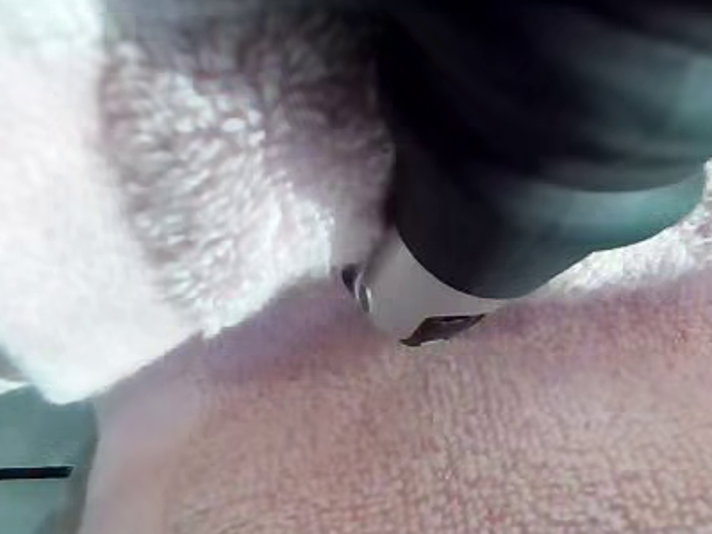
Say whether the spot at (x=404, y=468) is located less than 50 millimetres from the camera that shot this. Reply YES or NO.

NO.

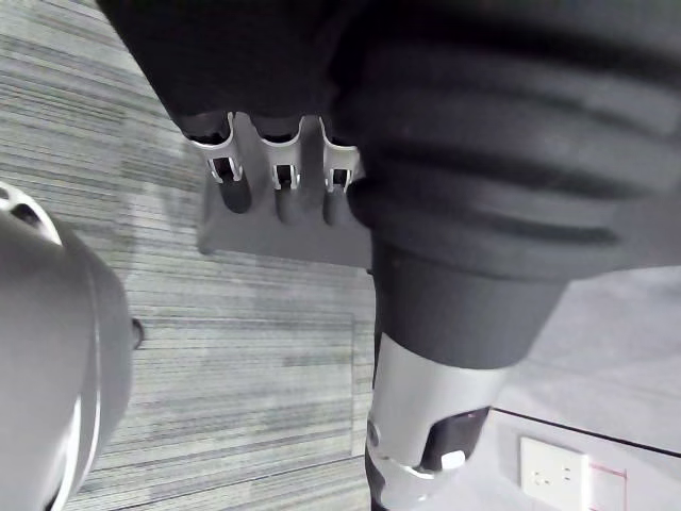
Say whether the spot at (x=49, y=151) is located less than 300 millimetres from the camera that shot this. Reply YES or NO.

NO.

